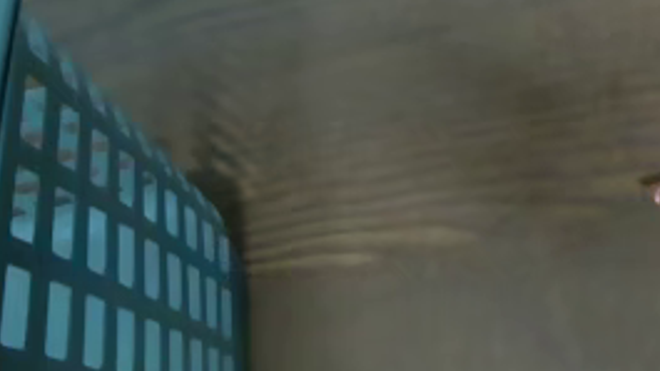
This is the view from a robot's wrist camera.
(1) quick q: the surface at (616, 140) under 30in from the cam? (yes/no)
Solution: yes
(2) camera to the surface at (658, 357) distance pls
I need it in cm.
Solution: 42.2cm
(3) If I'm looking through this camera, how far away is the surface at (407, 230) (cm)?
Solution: 49.7cm
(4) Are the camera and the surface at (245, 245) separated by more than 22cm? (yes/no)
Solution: yes
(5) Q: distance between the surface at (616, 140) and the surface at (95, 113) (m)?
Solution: 0.292m
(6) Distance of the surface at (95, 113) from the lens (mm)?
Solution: 354mm
